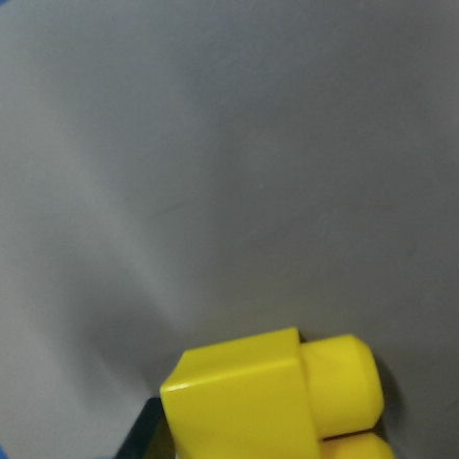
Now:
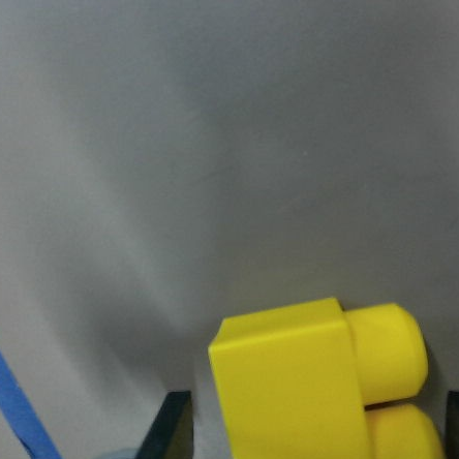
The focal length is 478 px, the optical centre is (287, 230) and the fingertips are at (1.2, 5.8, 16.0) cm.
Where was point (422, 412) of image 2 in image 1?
[383, 443]
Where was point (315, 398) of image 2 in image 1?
[268, 434]
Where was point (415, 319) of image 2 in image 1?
[370, 351]
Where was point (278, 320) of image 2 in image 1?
[235, 354]
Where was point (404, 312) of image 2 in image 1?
[360, 344]
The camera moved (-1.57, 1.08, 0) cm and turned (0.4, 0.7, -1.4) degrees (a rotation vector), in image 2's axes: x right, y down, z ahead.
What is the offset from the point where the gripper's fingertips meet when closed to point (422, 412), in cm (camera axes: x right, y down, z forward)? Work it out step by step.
In image 1: (383, 443)
Lens distortion: small
With the camera's turn undone = (383, 443) rotated by (-0.4, -0.7, 1.4) degrees = (372, 449)
Parallax in x = 372 - 422 = -50 px
Pixels from centre = 372 - 287 = 85 px
Depth = (focal length * move right - pixels from centre * move ahead) / parallax = (478 * (-1.57) - 85 * 0) / (-50) = (-750.46 - 0) / (-50) = -750.46 / (-50) = 15.0 cm
Right of the camera = (x - centre x) * depth / focal length = (422 - 287) * 15.0 / 478 = 4.2 cm
Down from the camera = (y - centre y) * depth / focal length = (412 - 230) * 15.0 / 478 = 5.7 cm
Offset = (right, down, depth) - fingertips = (4.2, 5.7, 15.0) - (1.2, 5.8, 16.0) = (3.0, -0.1, -1.0) cm
Between the fingers? maybe
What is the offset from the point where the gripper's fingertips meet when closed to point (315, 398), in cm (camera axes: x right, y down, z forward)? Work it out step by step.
In image 1: (268, 434)
Lens distortion: small
With the camera's turn undone = (268, 434) rotated by (-0.4, -0.7, 1.4) degrees = (257, 437)
Parallax in x = 257 - 315 = -58 px
Pixels from centre = 257 - 287 = -30 px
Depth = (focal length * move right - pixels from centre * move ahead) / parallax = (478 * (-1.57) - (-30) * 0) / (-58) = (-750.46 - 0) / (-58) = -750.46 / (-58) = 12.9 cm
Right of the camera = (x - centre x) * depth / focal length = (315 - 287) * 12.9 / 478 = 0.8 cm
Down from the camera = (y - centre y) * depth / focal length = (398 - 230) * 12.9 / 478 = 4.5 cm
Offset = (right, down, depth) - fingertips = (0.8, 4.5, 12.9) - (1.2, 5.8, 16.0) = (-0.4, -1.3, -3.1) cm
Between the fingers? maybe
